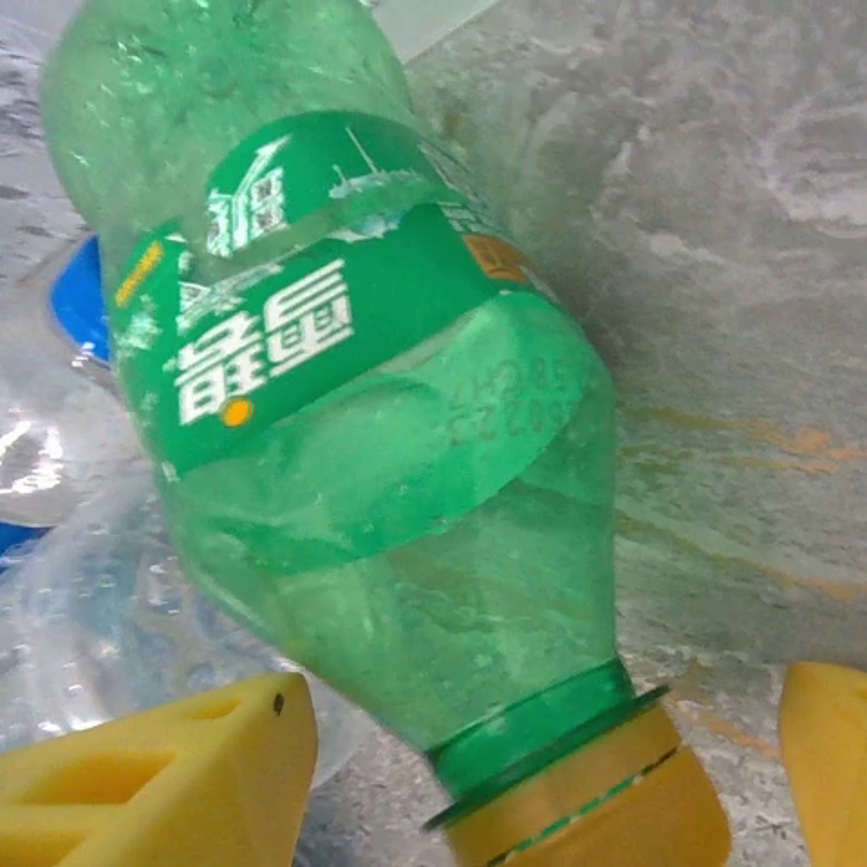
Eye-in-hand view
In this shot, the vertical image direction of the green bottle with respect to the cap at [582, 824] is up.
For the green bottle to get to the cap at [582, 824], it must be dragged across the image to the right.
